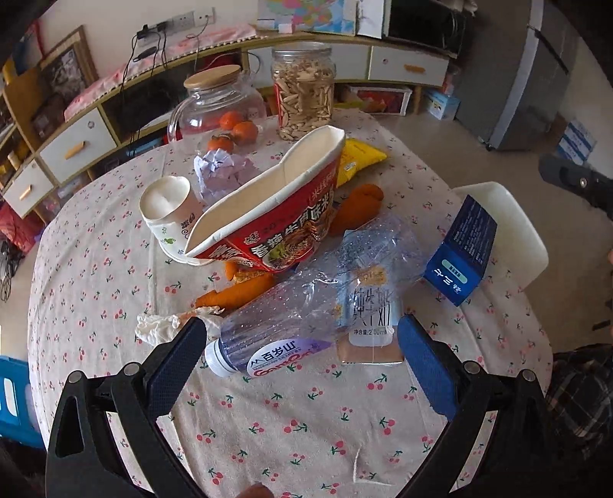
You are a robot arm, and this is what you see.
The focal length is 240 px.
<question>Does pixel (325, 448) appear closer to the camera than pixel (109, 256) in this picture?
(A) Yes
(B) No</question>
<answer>A</answer>
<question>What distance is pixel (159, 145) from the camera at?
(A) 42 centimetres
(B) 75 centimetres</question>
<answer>B</answer>
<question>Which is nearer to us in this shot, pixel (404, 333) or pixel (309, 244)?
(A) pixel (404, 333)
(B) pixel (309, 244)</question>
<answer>A</answer>
